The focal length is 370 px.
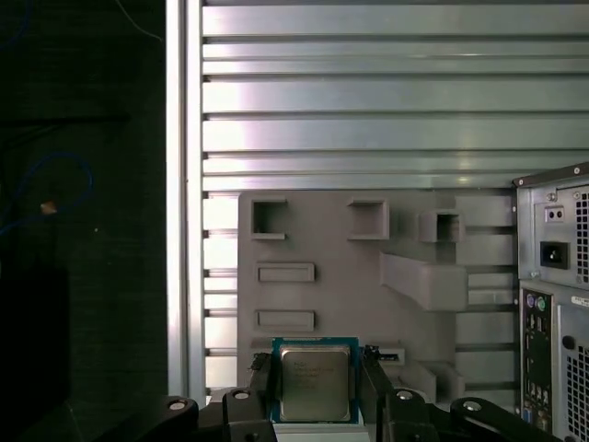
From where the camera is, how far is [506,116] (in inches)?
14.75

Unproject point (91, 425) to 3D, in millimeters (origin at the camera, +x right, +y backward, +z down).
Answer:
(-675, -1207, 669)

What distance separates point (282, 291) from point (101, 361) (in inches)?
44.19

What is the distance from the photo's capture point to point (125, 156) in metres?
1.217

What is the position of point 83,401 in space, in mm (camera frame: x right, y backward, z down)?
(-703, -1207, 586)

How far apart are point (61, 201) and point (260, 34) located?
44.75 inches

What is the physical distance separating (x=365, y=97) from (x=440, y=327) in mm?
245

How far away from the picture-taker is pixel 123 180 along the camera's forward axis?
121.7cm

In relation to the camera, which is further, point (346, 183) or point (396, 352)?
point (346, 183)

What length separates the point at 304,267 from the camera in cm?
35.1

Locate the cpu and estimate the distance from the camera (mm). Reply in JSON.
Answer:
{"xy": [315, 381], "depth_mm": 153}

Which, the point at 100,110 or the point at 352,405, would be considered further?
the point at 100,110

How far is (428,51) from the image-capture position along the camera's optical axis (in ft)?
1.226

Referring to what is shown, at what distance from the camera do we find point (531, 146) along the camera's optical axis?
1.221 ft

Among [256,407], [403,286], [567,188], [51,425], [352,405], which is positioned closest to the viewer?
[256,407]

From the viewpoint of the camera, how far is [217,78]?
0.377m

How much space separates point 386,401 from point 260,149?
0.301 m

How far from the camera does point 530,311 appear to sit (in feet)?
1.133

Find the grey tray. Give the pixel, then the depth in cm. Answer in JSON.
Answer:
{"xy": [340, 250], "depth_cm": 36.3}
